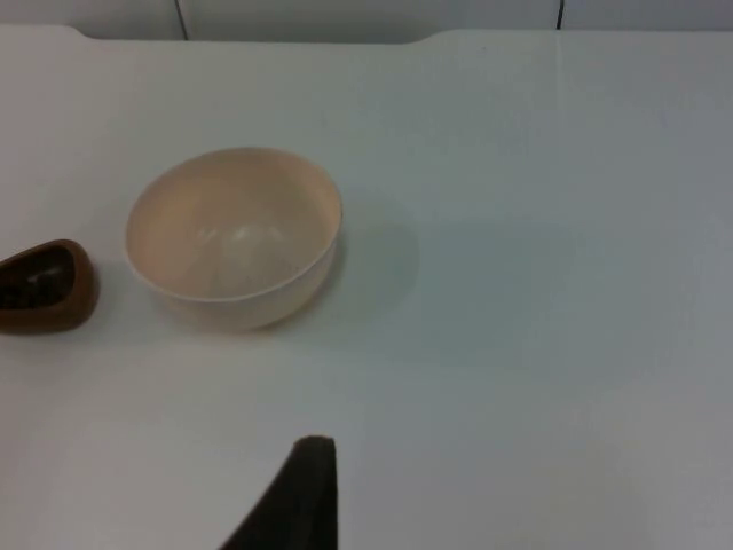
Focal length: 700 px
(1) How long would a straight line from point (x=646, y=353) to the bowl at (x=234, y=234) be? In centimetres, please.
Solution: It's about 30.9 cm.
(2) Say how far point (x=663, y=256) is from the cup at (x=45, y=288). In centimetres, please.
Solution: 45.0 cm
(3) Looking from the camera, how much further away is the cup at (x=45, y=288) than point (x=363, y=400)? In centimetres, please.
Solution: by 6.9 cm
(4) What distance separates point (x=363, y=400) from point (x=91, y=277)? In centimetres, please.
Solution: ~22.3 cm
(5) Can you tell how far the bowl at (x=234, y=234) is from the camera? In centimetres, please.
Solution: Its depth is about 54.3 cm.
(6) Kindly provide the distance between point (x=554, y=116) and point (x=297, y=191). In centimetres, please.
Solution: That's roughly 26.0 cm.
